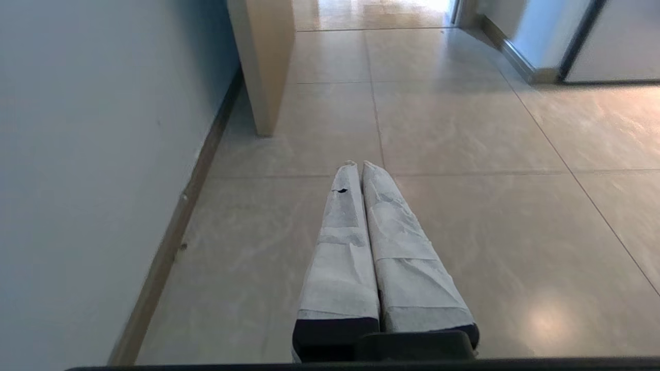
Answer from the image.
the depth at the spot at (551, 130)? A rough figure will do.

Approximately 49 in.

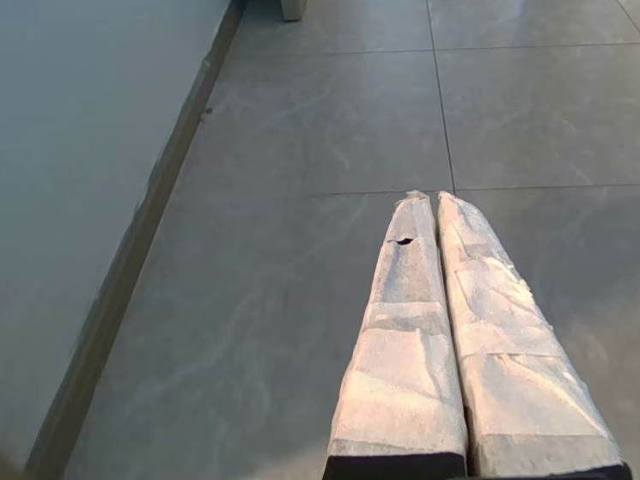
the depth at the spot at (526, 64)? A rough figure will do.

Approximately 58 in.

